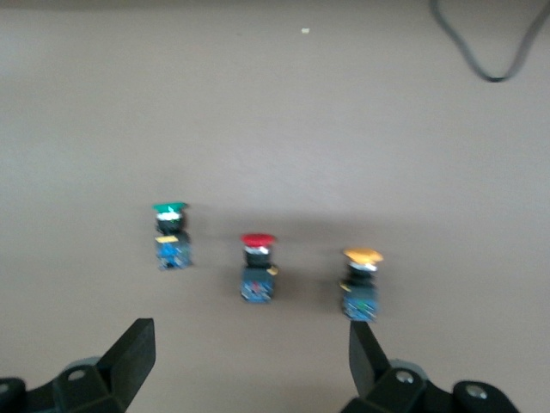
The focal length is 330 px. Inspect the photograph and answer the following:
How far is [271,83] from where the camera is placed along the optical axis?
40.4cm

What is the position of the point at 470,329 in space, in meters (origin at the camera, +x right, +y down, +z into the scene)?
(0.237, 0.149, 0.404)

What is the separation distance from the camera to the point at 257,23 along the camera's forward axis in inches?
15.78

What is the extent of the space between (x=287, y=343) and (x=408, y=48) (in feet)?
1.276

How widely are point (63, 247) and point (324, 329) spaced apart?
1.165 ft

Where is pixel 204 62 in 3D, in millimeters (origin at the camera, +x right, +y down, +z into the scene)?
(-90, -179, 408)

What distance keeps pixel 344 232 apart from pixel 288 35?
0.813 ft

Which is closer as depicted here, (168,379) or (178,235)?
(178,235)

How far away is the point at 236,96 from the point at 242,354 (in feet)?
1.066

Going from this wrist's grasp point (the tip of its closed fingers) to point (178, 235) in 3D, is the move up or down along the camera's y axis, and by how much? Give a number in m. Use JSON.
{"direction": "up", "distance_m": 0.027}

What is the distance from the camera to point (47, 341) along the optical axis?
0.442 m

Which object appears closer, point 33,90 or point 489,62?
point 489,62

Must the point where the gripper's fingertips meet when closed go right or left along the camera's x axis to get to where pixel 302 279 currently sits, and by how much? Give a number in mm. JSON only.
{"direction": "right", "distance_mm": 42}

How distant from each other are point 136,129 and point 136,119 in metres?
0.013

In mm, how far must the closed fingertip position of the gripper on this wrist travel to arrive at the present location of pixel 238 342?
287

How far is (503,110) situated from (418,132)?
101 mm

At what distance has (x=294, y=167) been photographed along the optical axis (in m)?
0.407

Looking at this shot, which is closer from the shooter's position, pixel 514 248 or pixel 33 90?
pixel 514 248

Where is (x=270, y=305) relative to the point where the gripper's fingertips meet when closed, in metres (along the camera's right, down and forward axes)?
(0.002, 0.064, 0.255)

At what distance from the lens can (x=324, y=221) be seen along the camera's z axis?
408 millimetres

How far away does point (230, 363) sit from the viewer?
1.399 ft

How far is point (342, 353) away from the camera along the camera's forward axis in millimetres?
416

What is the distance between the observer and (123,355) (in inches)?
4.69

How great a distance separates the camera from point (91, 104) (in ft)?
1.378

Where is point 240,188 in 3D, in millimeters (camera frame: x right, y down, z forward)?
(-46, -23, 413)
